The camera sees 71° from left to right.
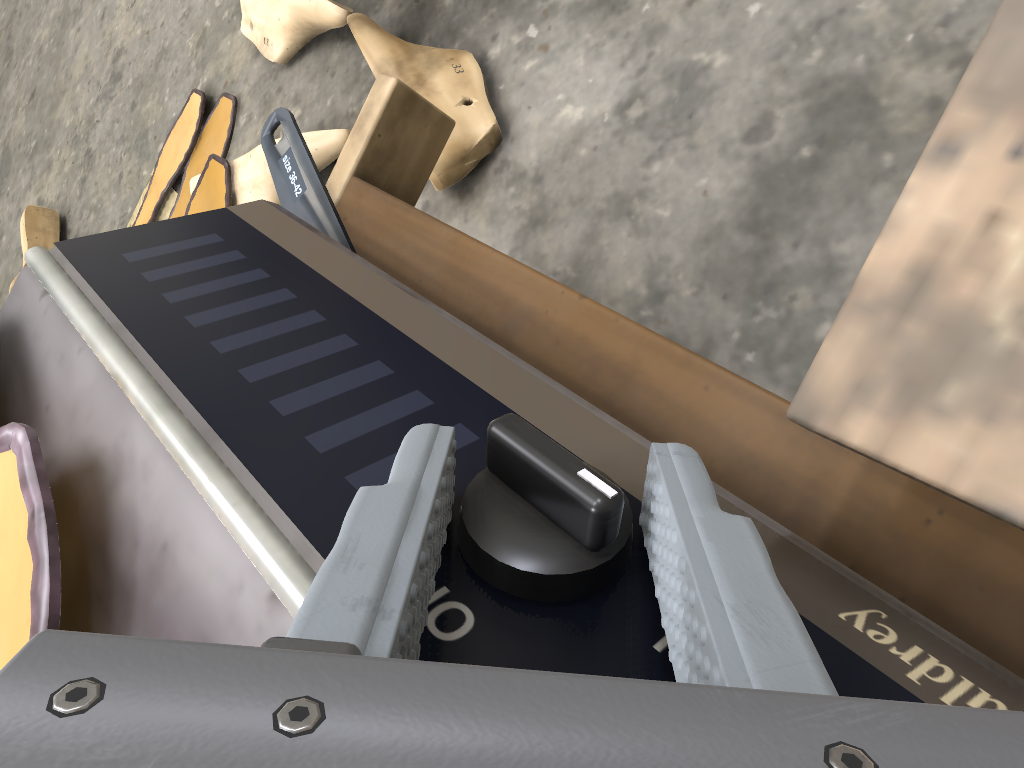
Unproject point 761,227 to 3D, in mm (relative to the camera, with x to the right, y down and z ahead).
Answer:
(141, -89, 410)

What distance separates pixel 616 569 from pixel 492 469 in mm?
35

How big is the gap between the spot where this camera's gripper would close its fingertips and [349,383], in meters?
0.075

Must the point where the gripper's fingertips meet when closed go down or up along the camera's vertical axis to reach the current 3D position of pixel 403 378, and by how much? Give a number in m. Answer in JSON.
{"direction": "up", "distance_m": 0.022}

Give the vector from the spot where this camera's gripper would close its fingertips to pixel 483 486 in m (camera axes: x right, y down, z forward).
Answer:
(-0.015, 0.003, 0.000)

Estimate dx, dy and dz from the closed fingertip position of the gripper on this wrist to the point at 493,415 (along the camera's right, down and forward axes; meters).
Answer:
(-0.013, -0.011, 0.038)

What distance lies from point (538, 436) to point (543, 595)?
3.3cm

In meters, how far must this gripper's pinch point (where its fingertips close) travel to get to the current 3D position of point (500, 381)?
0.057

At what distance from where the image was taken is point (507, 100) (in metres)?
0.547

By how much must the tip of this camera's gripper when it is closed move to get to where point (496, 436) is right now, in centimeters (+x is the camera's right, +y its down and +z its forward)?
(-1.2, -0.9, -0.4)

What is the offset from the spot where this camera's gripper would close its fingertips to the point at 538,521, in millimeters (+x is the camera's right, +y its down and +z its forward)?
(-3, 9, -8)

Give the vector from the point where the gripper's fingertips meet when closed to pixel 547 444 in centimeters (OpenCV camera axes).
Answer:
(-0.1, -0.7, -0.9)

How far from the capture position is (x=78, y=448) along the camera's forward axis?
21.4 centimetres

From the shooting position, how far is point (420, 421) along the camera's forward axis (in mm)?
196

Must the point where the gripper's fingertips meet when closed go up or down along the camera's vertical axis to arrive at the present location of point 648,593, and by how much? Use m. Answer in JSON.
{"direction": "down", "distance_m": 0.024}

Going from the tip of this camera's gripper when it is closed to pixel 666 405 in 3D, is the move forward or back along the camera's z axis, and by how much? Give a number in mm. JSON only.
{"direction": "forward", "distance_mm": 65}

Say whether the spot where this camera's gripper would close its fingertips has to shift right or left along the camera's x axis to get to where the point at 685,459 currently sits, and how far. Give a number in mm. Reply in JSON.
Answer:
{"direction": "right", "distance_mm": 27}

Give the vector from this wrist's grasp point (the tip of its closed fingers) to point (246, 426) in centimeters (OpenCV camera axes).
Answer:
(-7.8, -0.9, 2.8)

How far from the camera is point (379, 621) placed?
0.099m

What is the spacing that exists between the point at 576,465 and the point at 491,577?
29mm
